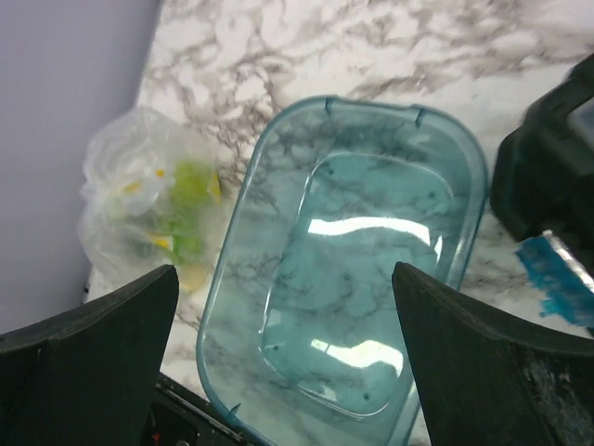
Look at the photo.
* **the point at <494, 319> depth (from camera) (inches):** 3.4
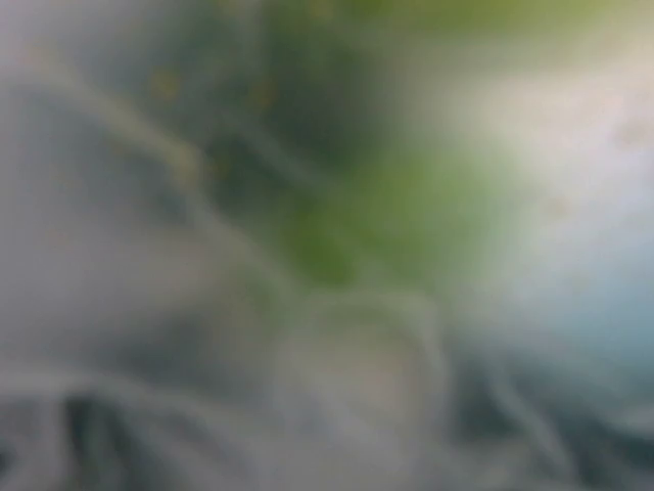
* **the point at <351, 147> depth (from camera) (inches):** 4.8
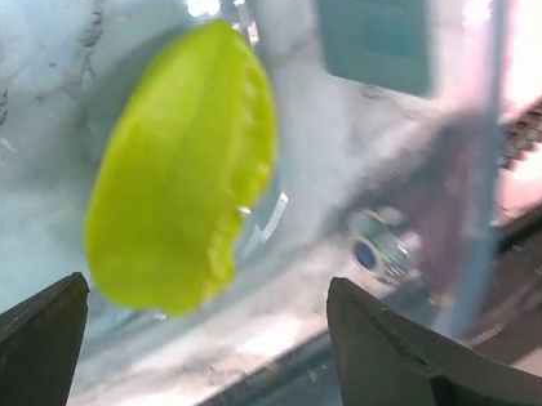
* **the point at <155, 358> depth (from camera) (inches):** 9.5
